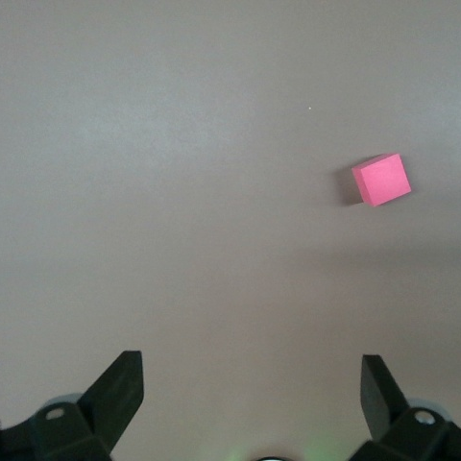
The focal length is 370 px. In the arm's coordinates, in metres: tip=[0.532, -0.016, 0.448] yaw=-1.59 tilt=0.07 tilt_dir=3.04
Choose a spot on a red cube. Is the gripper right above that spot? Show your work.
Red cube: pixel (382, 181)
Where the gripper would land: (271, 228)
Offset right in the image ≈ 0.163 m
Offset up in the image ≈ 0.076 m
Image right, in the arm's axes = (cos(yaw), sin(yaw)) = (cos(-1.59), sin(-1.59)) = (-0.019, -1.000)
Image up, in the arm's axes = (-sin(yaw), cos(yaw)) = (1.000, -0.019)
Move = offset right × image right + offset up × image up = 0.163 × (-0.019, -1.000) + 0.076 × (1.000, -0.019) = (0.073, -0.164) m
New position = tip + move = (0.532, -0.016) + (0.073, -0.164) = (0.605, -0.180) m
Length of the move = √(0.073² + (-0.164)²) = 0.180 m
Lined up (within 0.02 m)? 0.180 ≥ 0.02, so no
